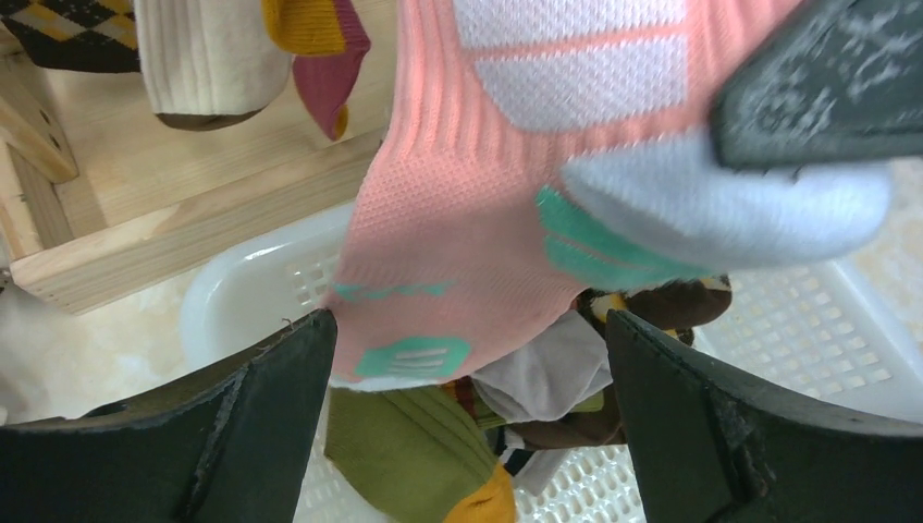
**To guide a person at the camera from the argyle sock located at (75, 33) to the pink sock located at (546, 191), do I say go right or left?
A. left
B. right**
B.

**For a person facing the camera, which one is on their right, the pink sock located at (546, 191) or the argyle sock located at (75, 33)?
A. the pink sock
B. the argyle sock**
B.

**If you slide a card upward over the picture from the bottom, which of the pink sock located at (546, 191) or the argyle sock located at (75, 33) disappears sooner?
A. the pink sock
B. the argyle sock**
A.

**Suppose the argyle sock located at (75, 33) and the pink sock located at (546, 191) were aligned directly in front of the lens, one behind the other. Which would be hidden, the pink sock located at (546, 191) or the argyle sock located at (75, 33)?
A. the argyle sock
B. the pink sock**
A.

